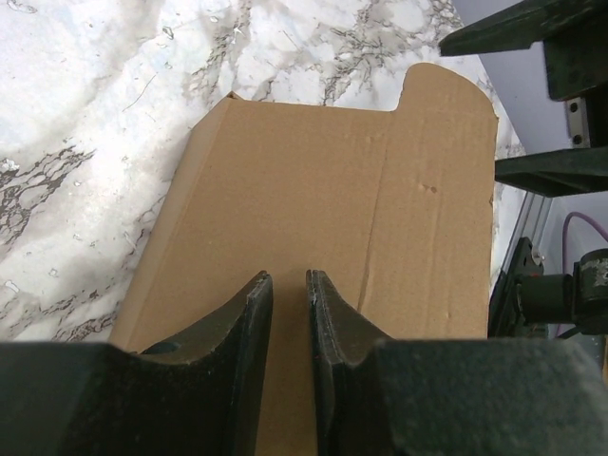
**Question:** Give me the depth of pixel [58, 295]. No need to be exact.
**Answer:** The camera is 185 millimetres from pixel [58, 295].

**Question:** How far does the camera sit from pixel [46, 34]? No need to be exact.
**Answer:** Estimated at 201 millimetres.

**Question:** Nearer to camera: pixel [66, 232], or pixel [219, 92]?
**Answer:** Should be pixel [66, 232].

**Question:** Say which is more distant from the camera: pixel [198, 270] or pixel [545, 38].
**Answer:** Pixel [545, 38] is farther.

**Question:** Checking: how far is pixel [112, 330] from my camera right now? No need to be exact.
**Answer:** Around 195 millimetres.

